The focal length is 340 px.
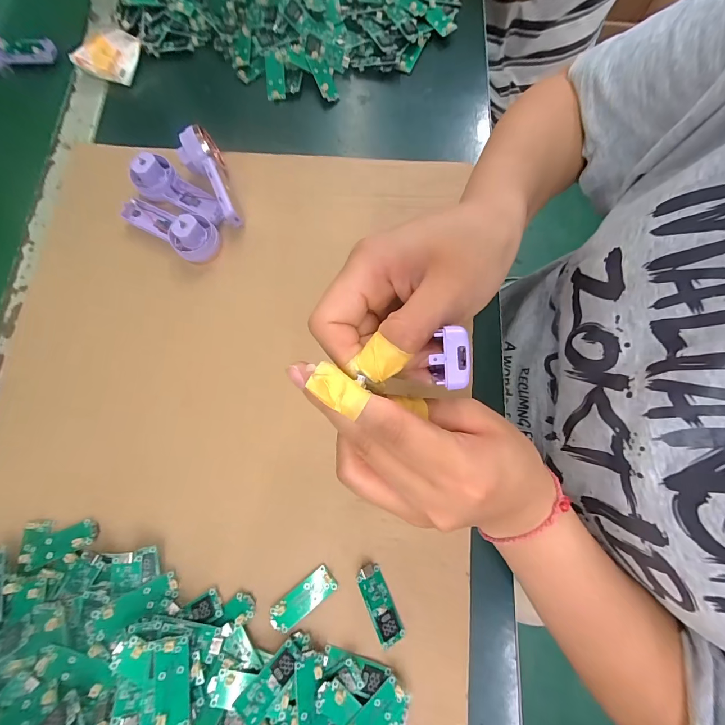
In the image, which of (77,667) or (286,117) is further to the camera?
(286,117)

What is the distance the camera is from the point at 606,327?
21.0 centimetres

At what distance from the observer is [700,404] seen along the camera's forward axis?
0.155m

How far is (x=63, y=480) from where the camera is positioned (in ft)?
0.888

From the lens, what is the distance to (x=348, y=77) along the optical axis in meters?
0.362

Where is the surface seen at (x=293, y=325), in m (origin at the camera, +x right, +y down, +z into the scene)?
(-0.062, -0.033, 0.303)

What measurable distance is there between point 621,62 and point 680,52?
38 millimetres

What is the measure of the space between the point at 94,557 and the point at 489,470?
0.281m

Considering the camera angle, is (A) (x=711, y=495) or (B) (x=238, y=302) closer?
(A) (x=711, y=495)

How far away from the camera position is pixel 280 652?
23.0 centimetres

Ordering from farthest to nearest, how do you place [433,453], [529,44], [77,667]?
1. [529,44]
2. [77,667]
3. [433,453]

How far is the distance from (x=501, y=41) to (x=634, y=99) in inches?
18.22

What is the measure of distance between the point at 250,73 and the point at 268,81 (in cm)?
2.0

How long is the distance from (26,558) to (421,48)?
58.4 centimetres

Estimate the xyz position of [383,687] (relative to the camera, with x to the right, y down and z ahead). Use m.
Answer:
(0.014, 0.216, 0.225)

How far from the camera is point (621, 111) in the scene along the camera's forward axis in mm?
225

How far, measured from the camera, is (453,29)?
0.362 m

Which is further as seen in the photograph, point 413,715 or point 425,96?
point 425,96

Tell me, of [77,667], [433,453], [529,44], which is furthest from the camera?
[529,44]

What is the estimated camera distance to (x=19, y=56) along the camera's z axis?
374 mm

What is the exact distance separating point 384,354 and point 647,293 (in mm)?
159

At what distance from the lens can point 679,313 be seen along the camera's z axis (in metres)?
0.175

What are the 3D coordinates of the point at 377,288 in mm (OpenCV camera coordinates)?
(7, -33, 149)
